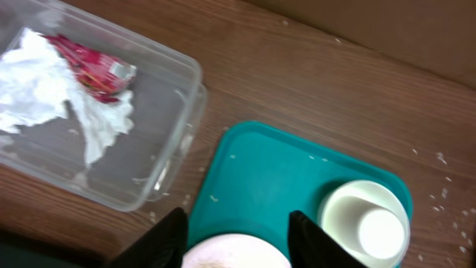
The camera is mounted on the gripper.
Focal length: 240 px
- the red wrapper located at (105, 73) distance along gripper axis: 0.27 meters
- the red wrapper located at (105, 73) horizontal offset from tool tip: Left: 0.19 meters
